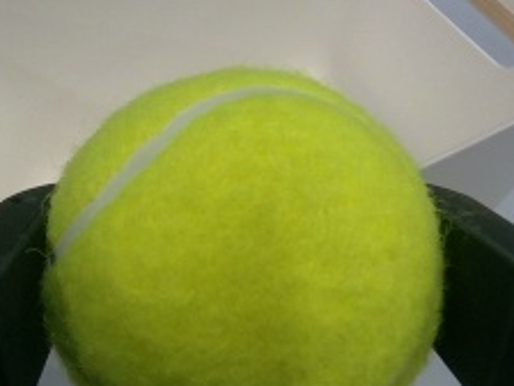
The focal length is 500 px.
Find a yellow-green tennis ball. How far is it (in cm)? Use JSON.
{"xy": [244, 265], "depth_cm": 7.0}
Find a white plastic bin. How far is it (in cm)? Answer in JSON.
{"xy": [58, 47], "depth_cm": 27.1}
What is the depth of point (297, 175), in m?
0.072
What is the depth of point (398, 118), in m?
0.315
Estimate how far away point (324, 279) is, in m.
0.071
